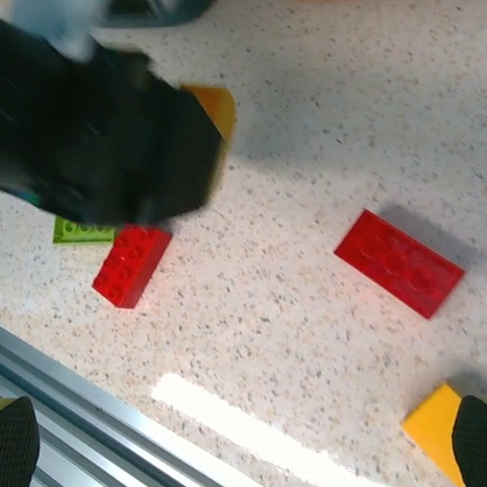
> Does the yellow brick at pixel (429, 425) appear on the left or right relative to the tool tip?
Compared with the jaws, the yellow brick at pixel (429, 425) is off to the right.
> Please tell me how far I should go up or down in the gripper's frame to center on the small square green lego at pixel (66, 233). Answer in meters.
In the gripper's frame, the vertical correction needed to align with the small square green lego at pixel (66, 233) is 0.081 meters down.
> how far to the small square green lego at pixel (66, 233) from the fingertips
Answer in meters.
The small square green lego at pixel (66, 233) sits 0.318 meters from the gripper's fingertips.
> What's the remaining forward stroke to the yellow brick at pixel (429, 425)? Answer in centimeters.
The approach depth from the fingertips to the yellow brick at pixel (429, 425) is about 9.4 centimeters.
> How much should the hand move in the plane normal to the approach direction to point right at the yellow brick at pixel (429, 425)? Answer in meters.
The alignment correction needed for the yellow brick at pixel (429, 425) in the gripper's frame is 0.092 meters right and 0.103 meters down.
